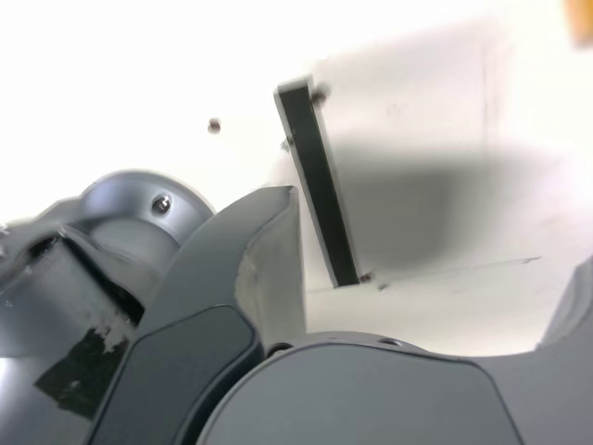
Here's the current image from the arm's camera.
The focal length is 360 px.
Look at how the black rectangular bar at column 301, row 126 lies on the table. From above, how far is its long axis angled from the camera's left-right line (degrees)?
about 74 deg
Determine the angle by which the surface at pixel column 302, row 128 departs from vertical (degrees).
about 90 deg
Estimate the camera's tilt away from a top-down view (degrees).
about 33 deg
